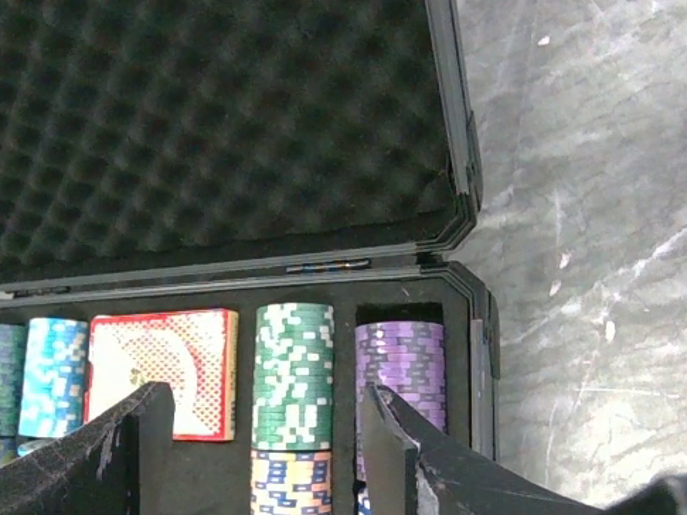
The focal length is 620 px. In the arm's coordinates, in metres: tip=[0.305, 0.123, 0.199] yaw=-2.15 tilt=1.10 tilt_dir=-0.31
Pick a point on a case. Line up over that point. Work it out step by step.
Case: pixel (165, 146)
Spot straight below the gripper: (450, 412)
Offset right in the image ≈ -0.115 m
Offset up in the image ≈ 0.130 m
Image right, in the arm's axes = (cos(yaw), sin(yaw)) = (cos(-2.15), sin(-2.15)) = (-0.547, -0.837)
Image up, in the arm's axes = (-sin(yaw), cos(yaw)) = (0.837, -0.547)
Move = offset right × image right + offset up × image up = -0.115 × (-0.547, -0.837) + 0.130 × (0.837, -0.547) = (0.172, 0.025) m
Target = tip + move = (0.305, 0.123) + (0.172, 0.025) = (0.477, 0.148) m
Length of the move = √(0.172² + 0.025²) = 0.174 m
Lined up before moving (within 0.02 m)? 0.174 ≥ 0.02, so no
